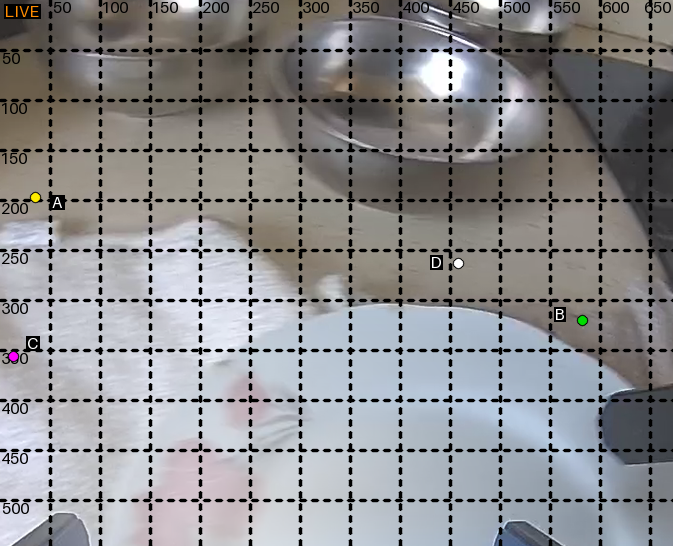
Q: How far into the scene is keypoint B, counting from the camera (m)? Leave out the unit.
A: 0.272
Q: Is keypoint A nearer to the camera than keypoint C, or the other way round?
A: keypoint C
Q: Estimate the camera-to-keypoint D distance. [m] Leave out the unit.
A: 0.291
